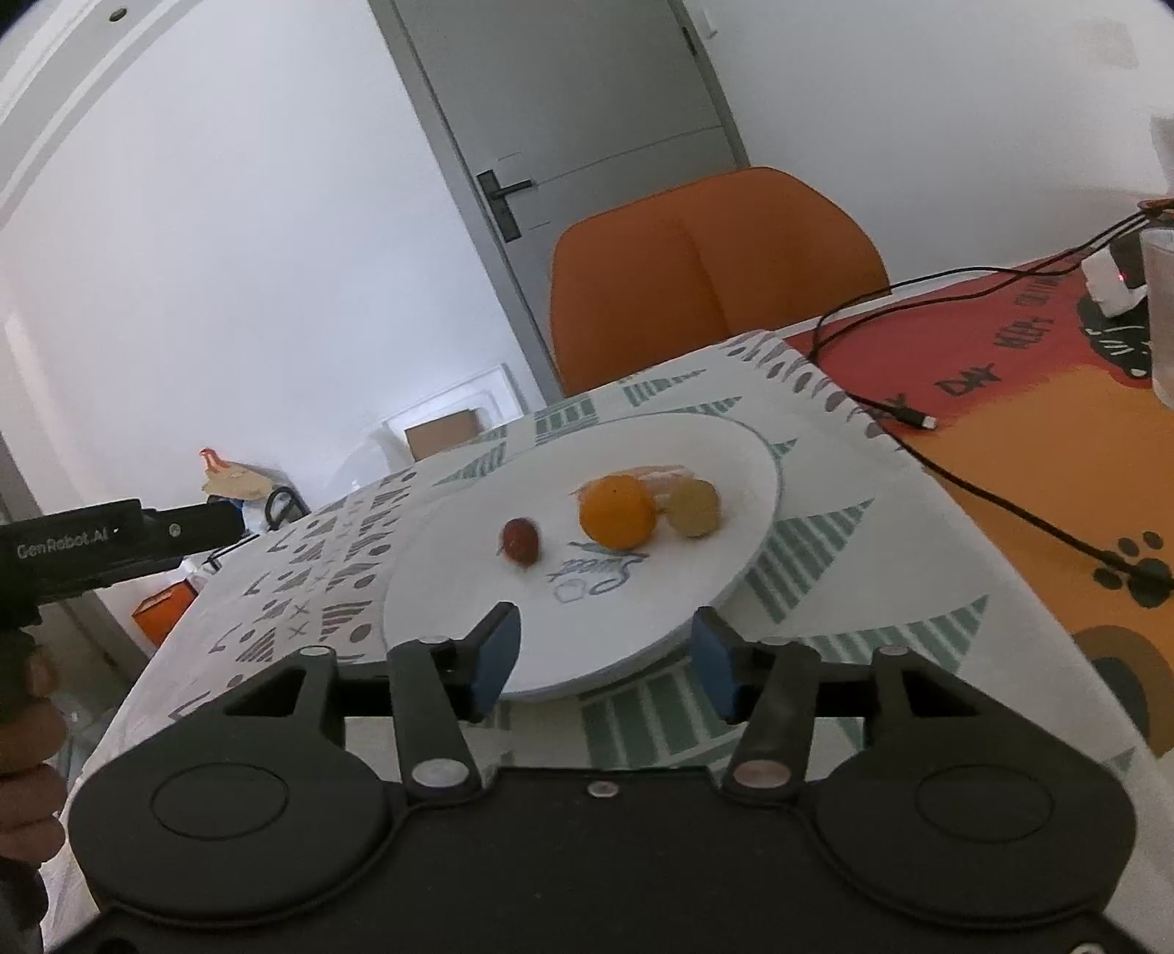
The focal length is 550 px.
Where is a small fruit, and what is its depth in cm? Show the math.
Location: (519, 534)
Edge pixels: (520, 518), (520, 565)
Apparent size = 565 - 518 = 47 px
Actual size ≈ 2.6 cm
Depth = focal length · actual size / apparent size = 550 · 2.6 / 47 = 30.4 cm
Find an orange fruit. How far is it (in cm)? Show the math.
Location: (617, 508)
Edge pixels: (580, 512), (656, 512)
Apparent size = 656 - 580 = 76 px
Actual size ≈ 3.9 cm
Depth = focal length · actual size / apparent size = 550 · 3.9 / 76 = 28.2 cm
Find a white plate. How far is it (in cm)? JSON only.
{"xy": [601, 614], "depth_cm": 25.1}
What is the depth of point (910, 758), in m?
0.054
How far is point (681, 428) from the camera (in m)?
0.311
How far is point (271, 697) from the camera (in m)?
0.073
